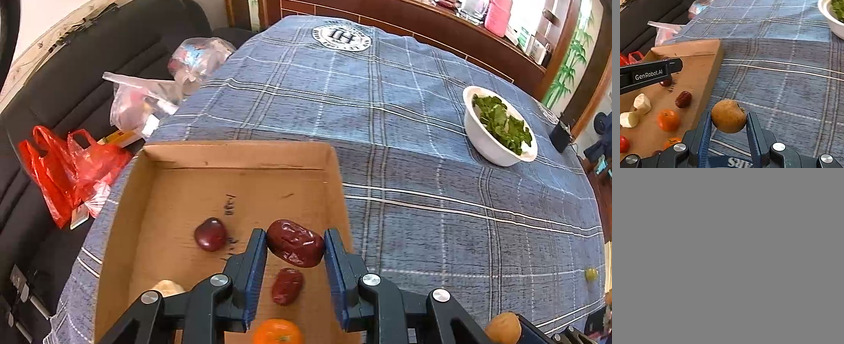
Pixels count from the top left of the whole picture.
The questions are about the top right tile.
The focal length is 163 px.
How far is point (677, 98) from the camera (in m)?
0.261
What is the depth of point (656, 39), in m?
0.954
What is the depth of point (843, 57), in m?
0.220
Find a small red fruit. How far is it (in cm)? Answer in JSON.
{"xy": [621, 143], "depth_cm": 22.5}
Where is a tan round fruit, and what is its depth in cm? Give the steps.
Position in the image: (729, 116)
Edge pixels: (716, 128), (739, 106)
Span in pixels = sqrt((739 - 716)^2 + (128 - 106)^2) = 32 px
Real span: about 2.3 cm
Depth = focal length * real span / span in pixels = 163 * 2.3 / 32 = 11.7 cm
